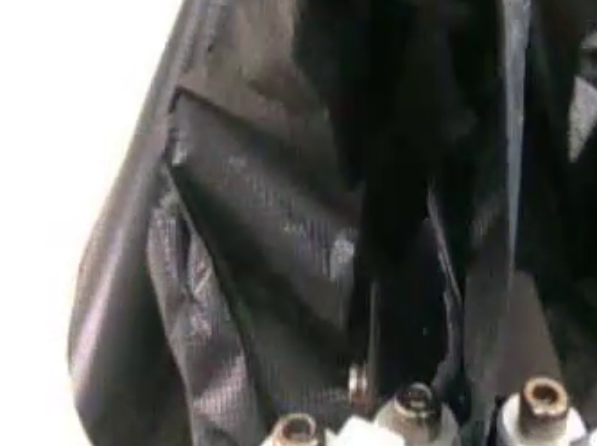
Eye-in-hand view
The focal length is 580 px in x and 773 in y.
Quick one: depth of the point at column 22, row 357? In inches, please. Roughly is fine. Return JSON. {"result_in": 10}
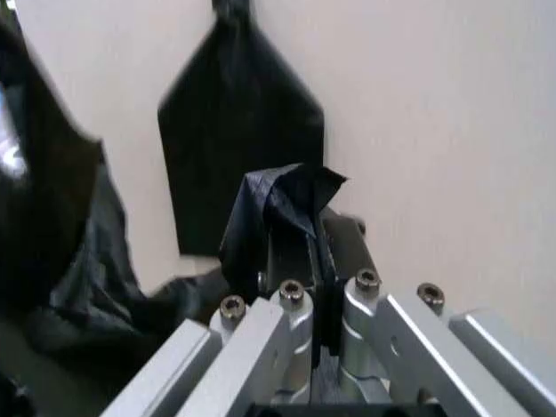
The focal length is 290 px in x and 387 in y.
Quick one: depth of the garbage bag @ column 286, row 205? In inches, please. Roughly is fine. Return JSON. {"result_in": 5}
